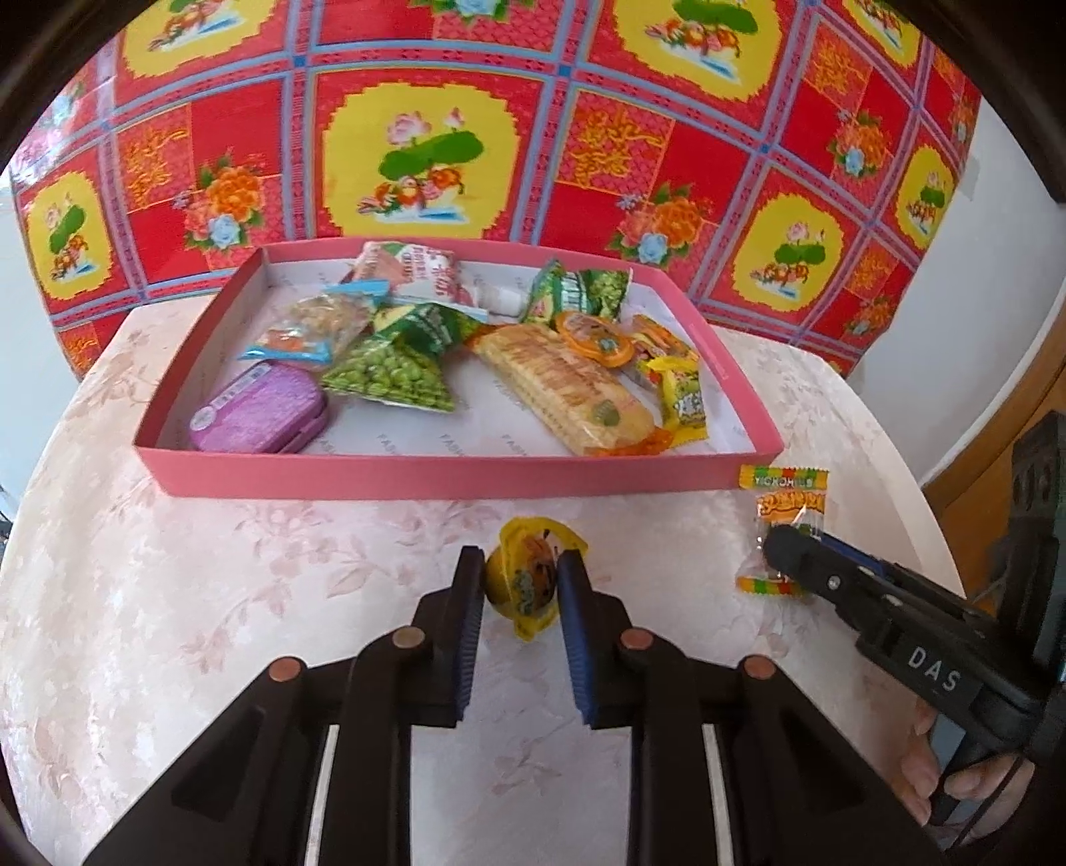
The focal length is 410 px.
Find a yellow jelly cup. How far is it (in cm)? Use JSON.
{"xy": [527, 581], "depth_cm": 10.9}
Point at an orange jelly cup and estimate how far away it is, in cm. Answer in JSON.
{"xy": [593, 334], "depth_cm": 19.5}
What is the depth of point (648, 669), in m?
0.068
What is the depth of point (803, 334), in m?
0.326
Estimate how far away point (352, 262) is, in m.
0.227
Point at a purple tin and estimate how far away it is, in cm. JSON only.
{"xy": [260, 410], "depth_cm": 14.1}
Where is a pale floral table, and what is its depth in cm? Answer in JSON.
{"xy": [200, 600], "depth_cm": 10.7}
